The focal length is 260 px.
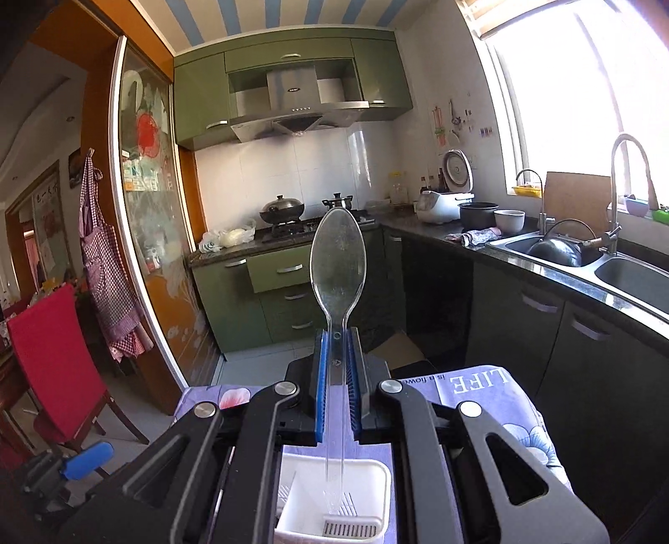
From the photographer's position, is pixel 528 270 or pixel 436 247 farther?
pixel 436 247

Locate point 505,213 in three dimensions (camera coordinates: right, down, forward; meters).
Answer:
(0.723, -0.262, 0.881)

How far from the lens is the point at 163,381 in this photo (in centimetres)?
108.3

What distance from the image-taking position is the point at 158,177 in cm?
118.3

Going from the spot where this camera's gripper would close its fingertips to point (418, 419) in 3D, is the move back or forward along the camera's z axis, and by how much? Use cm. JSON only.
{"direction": "back", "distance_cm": 6.9}

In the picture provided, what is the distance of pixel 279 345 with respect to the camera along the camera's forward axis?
1.793m

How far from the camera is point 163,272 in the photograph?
3.823 ft

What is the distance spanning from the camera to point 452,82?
3.834 ft

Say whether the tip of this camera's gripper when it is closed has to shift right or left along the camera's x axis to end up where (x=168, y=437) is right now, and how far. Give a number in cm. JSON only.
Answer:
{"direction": "left", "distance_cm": 4.7}

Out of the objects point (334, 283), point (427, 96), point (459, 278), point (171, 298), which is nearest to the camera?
point (334, 283)

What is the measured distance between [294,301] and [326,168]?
112.2 centimetres

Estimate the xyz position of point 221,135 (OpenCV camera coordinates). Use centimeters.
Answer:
(-80.6, -102.2, 154.5)

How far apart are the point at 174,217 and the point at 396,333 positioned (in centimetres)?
170.4

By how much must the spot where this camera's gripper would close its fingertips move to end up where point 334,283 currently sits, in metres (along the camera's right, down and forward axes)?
(0.000, -0.032, 0.015)

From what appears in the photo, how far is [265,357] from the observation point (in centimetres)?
176.1

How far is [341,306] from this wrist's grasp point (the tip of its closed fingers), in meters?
0.023

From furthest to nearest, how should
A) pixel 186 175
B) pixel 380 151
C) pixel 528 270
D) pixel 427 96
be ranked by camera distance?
pixel 380 151
pixel 186 175
pixel 427 96
pixel 528 270

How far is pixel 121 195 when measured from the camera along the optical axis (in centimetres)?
78.0

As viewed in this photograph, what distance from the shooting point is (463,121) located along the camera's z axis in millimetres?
1249

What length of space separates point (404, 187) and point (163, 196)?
185.9 cm

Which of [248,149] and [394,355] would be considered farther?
[248,149]

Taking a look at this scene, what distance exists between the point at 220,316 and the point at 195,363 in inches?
15.86

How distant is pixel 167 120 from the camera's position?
49.58 inches

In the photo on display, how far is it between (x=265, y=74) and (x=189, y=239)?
1.364m

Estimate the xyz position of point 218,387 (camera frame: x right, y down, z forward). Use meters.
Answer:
(-0.235, 0.229, 0.460)

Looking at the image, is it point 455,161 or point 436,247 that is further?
point 455,161

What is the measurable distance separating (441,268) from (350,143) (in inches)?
58.23
